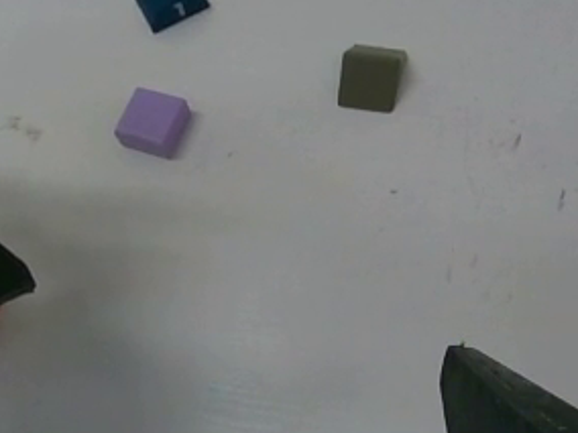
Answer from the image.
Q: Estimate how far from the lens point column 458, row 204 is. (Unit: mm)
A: 389 millimeters
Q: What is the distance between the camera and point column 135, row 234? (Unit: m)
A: 0.402 meters
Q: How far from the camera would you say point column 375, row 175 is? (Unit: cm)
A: 40.0 centimeters
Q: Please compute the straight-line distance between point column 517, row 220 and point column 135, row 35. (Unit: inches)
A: 9.3 inches
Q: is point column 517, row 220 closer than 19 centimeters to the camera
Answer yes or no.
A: no
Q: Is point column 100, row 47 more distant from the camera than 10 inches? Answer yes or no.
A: yes
